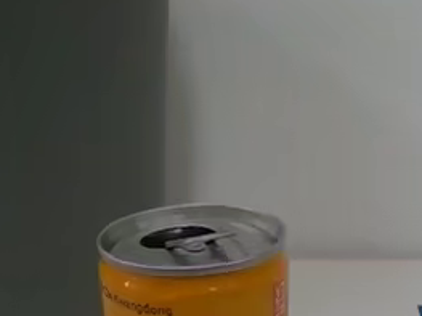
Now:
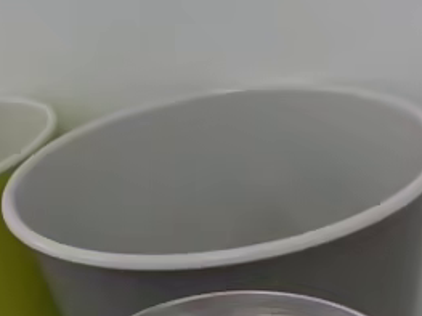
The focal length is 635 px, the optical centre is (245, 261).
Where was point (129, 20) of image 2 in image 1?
out of view
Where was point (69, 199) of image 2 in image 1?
out of view
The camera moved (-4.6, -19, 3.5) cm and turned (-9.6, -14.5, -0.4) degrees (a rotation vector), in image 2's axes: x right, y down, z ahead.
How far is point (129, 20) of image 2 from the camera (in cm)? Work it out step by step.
Match in image 1: out of view, so can't triangulate
Depth by eye ≈ 39.2 cm
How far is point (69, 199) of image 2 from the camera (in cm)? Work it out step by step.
Match in image 1: out of view, so can't triangulate
Depth by eye ≈ 34.3 cm
